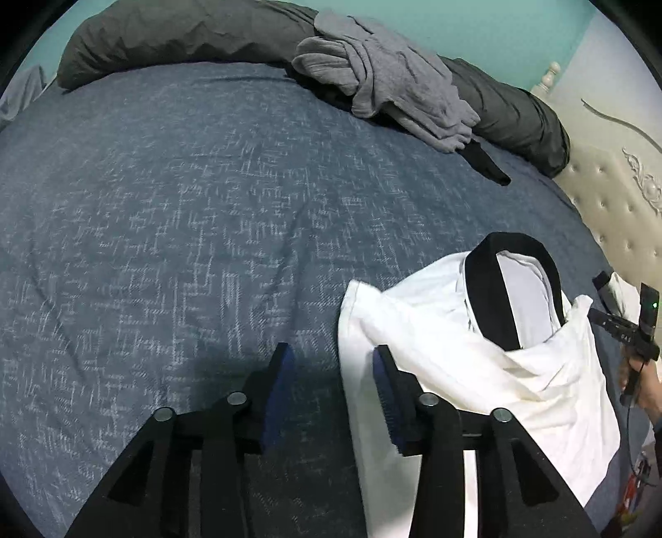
Of the spot at (204, 244) and the spot at (253, 169), nearest the camera position is the spot at (204, 244).
Measured from the camera, the white shirt near (475, 364) is 5.7 in away.
Relative to the camera, the bed near (165, 206) sits at a depth of 6.0 in.
The range from the camera to the spot at (267, 246) is 6.4 in.
The depth at the spot at (377, 334) is 5.5 in.
The z-distance from the camera to the spot at (311, 147) is 9.8 in.
From where the picture was taken, the spot at (416, 294) is about 6.9 in away.
Seen from the camera, the spot at (207, 173) lies at a depth of 7.1 in.
